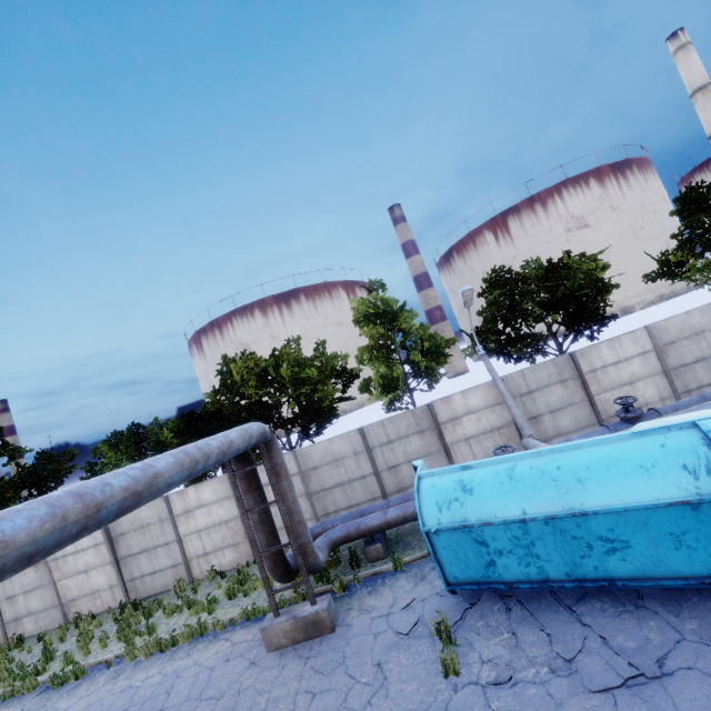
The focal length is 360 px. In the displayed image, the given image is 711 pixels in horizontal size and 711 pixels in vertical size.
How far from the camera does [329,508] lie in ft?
46.7

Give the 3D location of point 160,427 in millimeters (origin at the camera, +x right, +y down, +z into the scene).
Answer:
(-12348, 4538, 22516)

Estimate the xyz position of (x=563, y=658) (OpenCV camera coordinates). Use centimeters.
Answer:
(341, 496, 583)

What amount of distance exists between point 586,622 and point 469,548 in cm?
214

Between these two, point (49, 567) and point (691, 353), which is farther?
point (49, 567)

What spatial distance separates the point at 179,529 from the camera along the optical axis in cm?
1478

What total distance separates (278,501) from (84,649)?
31.5ft

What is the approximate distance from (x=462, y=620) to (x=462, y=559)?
1.32 m

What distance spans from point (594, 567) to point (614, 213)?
88.9 meters

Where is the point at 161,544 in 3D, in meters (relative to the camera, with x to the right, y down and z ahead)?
(-8.08, 7.89, 14.81)

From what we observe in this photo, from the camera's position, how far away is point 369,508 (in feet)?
40.1

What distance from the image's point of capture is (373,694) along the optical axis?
6.44m

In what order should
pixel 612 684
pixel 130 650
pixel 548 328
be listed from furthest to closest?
pixel 548 328, pixel 130 650, pixel 612 684

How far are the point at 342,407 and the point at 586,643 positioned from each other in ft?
242

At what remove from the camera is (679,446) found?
5922 millimetres

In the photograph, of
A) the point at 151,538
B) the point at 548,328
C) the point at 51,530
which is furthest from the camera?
the point at 548,328

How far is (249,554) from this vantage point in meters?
14.5

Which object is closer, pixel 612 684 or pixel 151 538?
pixel 612 684

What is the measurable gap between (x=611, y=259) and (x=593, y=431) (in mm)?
78414

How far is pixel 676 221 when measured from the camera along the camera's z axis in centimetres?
7700

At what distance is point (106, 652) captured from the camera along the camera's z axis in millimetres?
11508

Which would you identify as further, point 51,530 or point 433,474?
point 433,474

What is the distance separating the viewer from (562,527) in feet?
20.9
